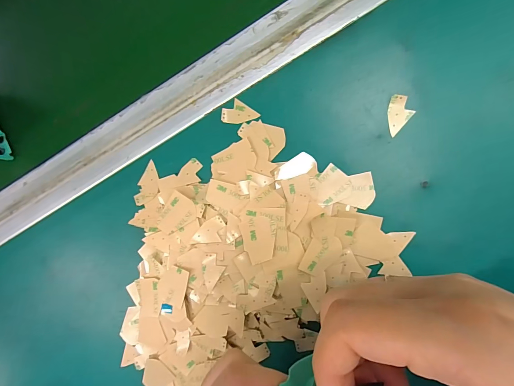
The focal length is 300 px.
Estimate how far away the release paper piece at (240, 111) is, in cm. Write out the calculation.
Endpoints: (221, 114), (260, 114)
Physical size ≈ 2.8 cm
Size in pixels = 260 − 221 = 39 px
Depth = focal length × physical size / size in pixels = 300 × 2.8 / 39 = 21.5 cm
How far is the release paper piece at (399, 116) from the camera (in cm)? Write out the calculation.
Endpoints: (394, 94), (394, 137)
Physical size ≈ 2.8 cm
Size in pixels = 137 − 94 = 43 px
Depth = focal length × physical size / size in pixels = 300 × 2.8 / 43 = 19.5 cm
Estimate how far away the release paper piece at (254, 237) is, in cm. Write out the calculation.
Endpoints: (253, 216), (263, 262)
Physical size ≈ 3.1 cm
Size in pixels = √((263 − 253)² + (262 − 216)²) = 47 px
Depth = focal length × physical size / size in pixels = 300 × 3.1 / 47 = 19.8 cm
